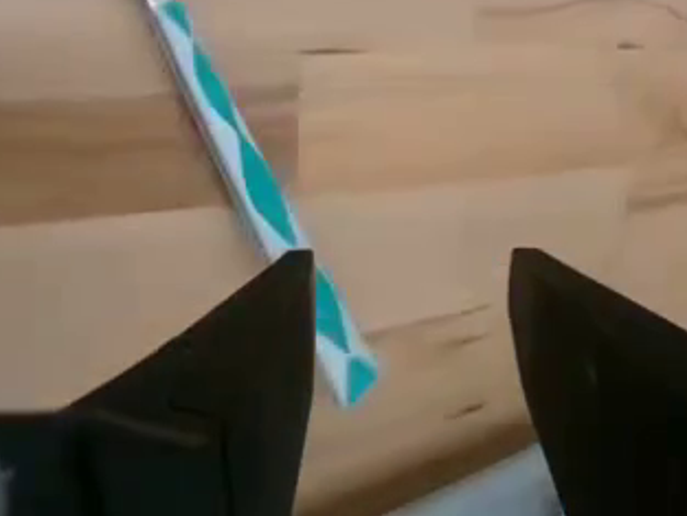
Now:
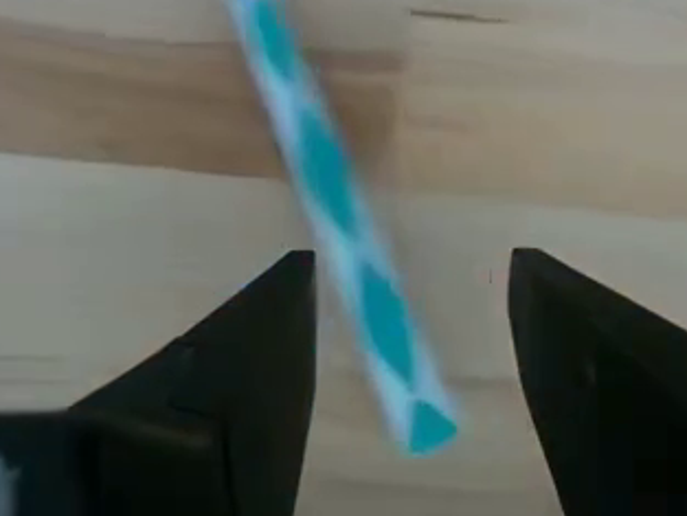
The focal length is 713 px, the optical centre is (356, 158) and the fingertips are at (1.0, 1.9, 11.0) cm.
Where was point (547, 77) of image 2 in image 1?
[395, 90]
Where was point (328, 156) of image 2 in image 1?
[263, 174]
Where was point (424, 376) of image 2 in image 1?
[353, 339]
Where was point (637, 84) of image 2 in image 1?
[449, 86]
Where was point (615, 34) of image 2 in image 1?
[432, 51]
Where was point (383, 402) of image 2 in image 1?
[324, 367]
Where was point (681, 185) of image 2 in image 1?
[483, 155]
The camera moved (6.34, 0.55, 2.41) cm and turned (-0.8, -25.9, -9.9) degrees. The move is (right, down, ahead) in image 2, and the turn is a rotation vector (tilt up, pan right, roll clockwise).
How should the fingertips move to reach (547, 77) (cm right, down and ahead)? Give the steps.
Same point in image 1: (395, 90)
Lens distortion: small
Corrected for the turn = (395, 90) rotated by (0.8, 25.9, 9.9) degrees = (765, 109)
Disparity in x = 765 − 547 = 218 px
Pixels from centre = 765 − 356 = 409 px
Depth = (focal length × move right − pixels from centre × move ahead) / disparity = (713 × 6.34 − 409 × 2.41) / 218 = (4520.42 − 985.69) / 218 = 3534.73 / 218 = 16.2 cm
Right of the camera = (x − centre x) × depth / focal length = (547 − 356) × 16.2 / 713 = 4.3 cm
Down from the camera = (y − centre y) × depth / focal length = (77 − 158) × 16.2 / 713 = -1.8 cm
From the fingertips = (right, down, depth) − fingertips = (4.3, -1.8, 16.2) − (1.0, 1.9, 11.0) = (3.3, -3.7, 5.2) cm
Between the fingers? no
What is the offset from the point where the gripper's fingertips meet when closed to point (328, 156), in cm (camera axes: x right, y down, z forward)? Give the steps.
Same point in image 1: (263, 174)
Lens distortion: small
Corrected for the turn = (263, 174) rotated by (0.8, 25.9, 9.9) degrees = (592, 177)
Disparity in x = 592 − 328 = 264 px
Pixels from centre = 592 − 356 = 236 px
Depth = (focal length × move right − pixels from centre × move ahead) / disparity = (713 × 6.34 − 236 × 2.41) / 264 = (4520.42 − 568.76) / 264 = 3951.66 / 264 = 15.0 cm
Right of the camera = (x − centre x) × depth / focal length = (328 − 356) × 15.0 / 713 = -0.6 cm
Down from the camera = (y − centre y) × depth / focal length = (156 − 158) × 15.0 / 713 = 0.0 cm
From the fingertips = (right, down, depth) − fingertips = (-0.6, 0.0, 15.0) − (1.0, 1.9, 11.0) = (-1.6, -1.9, 4.0) cm
Between the fingers? no
